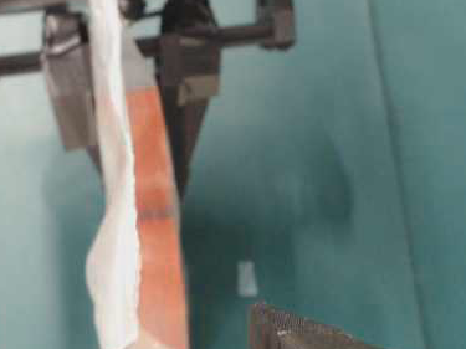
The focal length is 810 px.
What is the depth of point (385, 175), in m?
0.432
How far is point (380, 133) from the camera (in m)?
0.439
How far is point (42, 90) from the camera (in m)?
0.460
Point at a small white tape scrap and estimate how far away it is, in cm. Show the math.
Pixel: (245, 268)
Endpoints: (247, 261), (247, 296)
Span in pixels = 296 − 261 = 35 px
Real span ≈ 1.9 cm
Distance from the camera = focal length × real span ÷ span in pixels = 810 × 1.9 ÷ 35 = 44.0 cm
